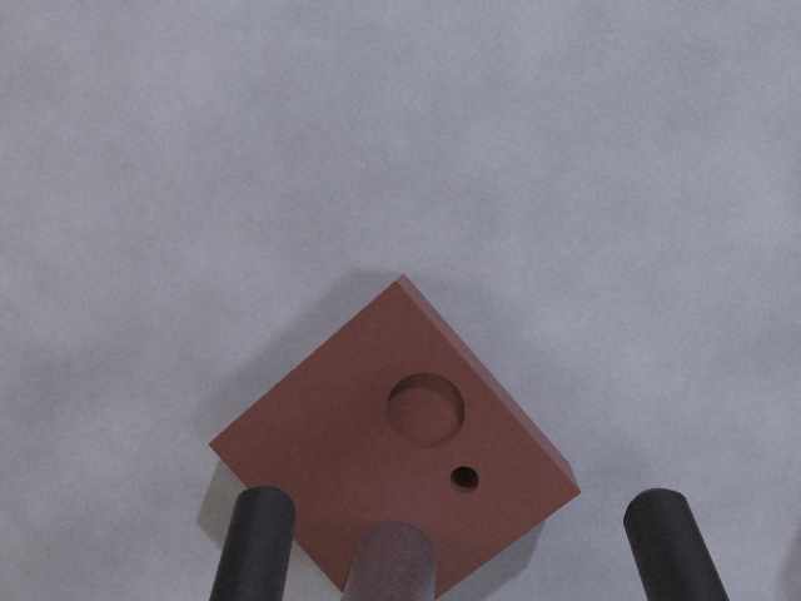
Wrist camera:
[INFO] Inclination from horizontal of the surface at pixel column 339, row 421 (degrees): 0
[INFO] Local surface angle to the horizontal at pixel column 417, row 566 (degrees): 90
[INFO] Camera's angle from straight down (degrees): 10
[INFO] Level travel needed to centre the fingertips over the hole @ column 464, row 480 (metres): 0.03
